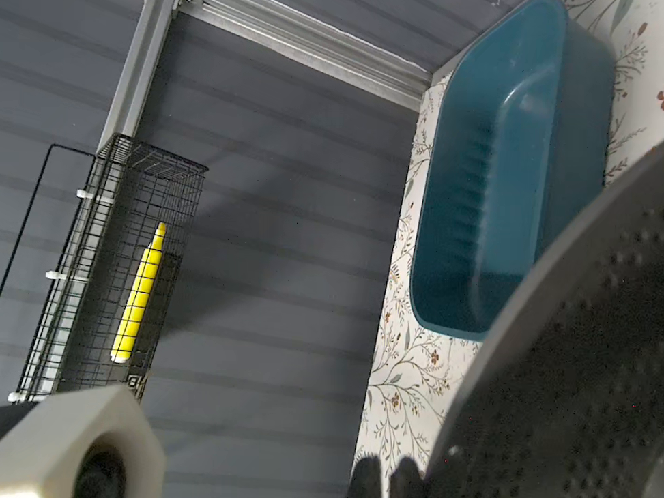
Question: From the camera's point of view, how much farther is the spot at (197, 316) than the spot at (495, 59)? [inches] Format: JSON
Answer: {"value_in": 8.6}

Question: please estimate depth for the spot at (65, 296)
[inches] Format: JSON
Answer: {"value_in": 21.9}

Question: what is distance of the spot at (63, 232) to the camera
[inches] Format: JSON
Answer: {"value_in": 22.6}

Question: From this vantage point, how far off is the spot at (459, 224)? [inches] Format: JSON
Answer: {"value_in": 16.8}

Question: Report the depth value at the spot at (170, 391). [inches] Format: JSON
Answer: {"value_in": 23.8}

Question: Say the depth of the spot at (490, 228). [inches] Format: JSON
Answer: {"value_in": 16.4}

